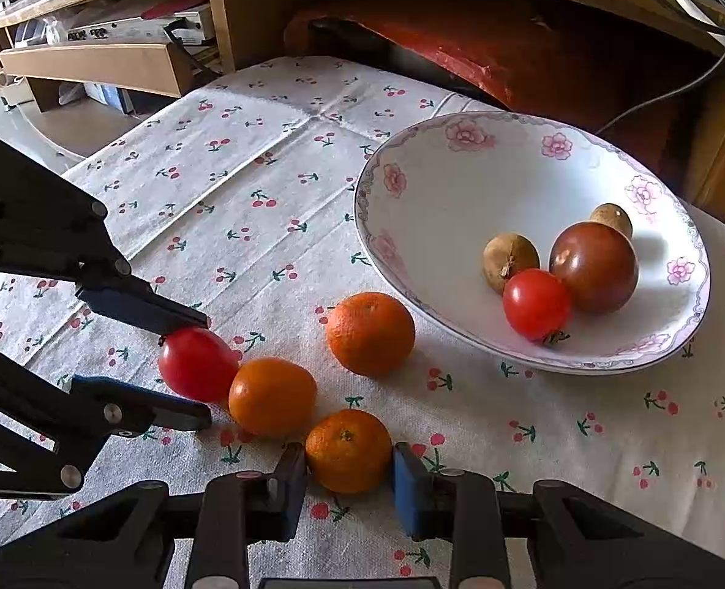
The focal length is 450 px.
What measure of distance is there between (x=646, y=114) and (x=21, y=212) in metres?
0.451

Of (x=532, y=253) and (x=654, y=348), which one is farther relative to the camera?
(x=532, y=253)

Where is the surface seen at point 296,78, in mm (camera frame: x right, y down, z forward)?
(-55, -187, 358)

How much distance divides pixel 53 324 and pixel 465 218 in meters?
0.227

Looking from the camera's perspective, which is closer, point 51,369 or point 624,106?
point 51,369

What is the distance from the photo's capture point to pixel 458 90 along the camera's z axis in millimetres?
329

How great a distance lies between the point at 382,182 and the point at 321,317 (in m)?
0.075

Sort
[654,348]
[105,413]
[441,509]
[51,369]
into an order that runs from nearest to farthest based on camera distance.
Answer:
1. [441,509]
2. [105,413]
3. [654,348]
4. [51,369]

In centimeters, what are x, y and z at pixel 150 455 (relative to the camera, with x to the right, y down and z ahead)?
(-8.6, 6.4, 16.2)

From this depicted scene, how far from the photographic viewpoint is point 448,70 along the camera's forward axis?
32.5 centimetres

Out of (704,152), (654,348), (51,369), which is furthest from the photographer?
(704,152)

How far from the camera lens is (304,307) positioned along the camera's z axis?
20.9cm

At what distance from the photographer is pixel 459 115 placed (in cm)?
25.4

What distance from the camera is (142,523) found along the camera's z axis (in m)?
0.068

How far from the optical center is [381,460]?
13.9 centimetres

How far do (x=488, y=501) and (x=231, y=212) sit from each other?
215 mm

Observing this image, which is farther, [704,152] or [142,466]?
[704,152]

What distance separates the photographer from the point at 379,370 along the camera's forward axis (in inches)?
6.87

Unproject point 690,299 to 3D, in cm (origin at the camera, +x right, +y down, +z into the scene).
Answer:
(15.1, -0.2, 17.0)

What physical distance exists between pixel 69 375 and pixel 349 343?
138 millimetres

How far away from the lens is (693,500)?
0.449 feet

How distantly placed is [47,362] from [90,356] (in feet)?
0.091

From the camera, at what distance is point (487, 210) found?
23.9 cm
